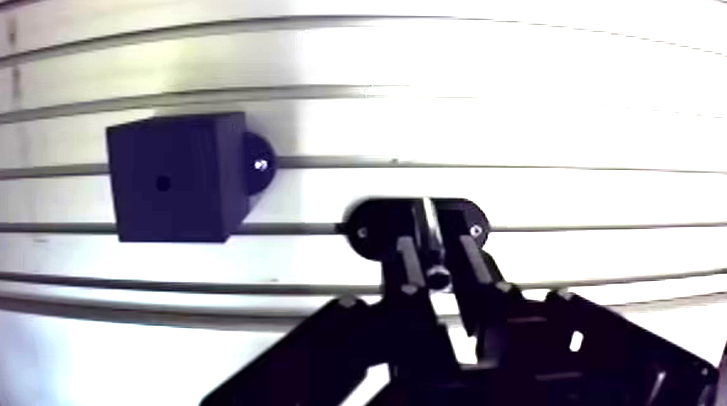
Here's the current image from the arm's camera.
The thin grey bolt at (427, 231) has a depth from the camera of 19.3 cm.
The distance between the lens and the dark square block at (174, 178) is 26.6 cm.
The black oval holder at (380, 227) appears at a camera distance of 33.5 cm.
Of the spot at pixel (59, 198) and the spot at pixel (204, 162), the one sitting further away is the spot at pixel (59, 198).
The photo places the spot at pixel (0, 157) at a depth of 32.8 cm.
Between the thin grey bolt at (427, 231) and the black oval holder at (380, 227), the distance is 14.3 cm.
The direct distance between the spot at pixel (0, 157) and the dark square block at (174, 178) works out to 22.0 cm.
